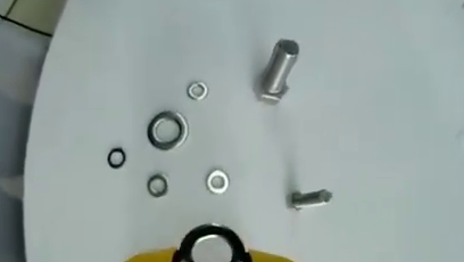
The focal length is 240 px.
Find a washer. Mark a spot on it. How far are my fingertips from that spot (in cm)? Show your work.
Where the fingertips would meet: at (209, 258), depth: about 12.5 cm
Washer: at (165, 116), depth: about 21.3 cm
Forward = object depth - fingertip depth = 21.3 - 12.5 = 8.8 cm
Right of the fingertips: about -3.7 cm
Down from the fingertips: about -9.0 cm
Distance = sqrt(forward^2 + right^2 + down^2) = sqrt(8.8^2 + (-3.7)^2 + (-9.0)^2) = 13.1 cm
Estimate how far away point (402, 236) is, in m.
0.175
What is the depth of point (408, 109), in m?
0.212
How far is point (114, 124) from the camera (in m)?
0.213
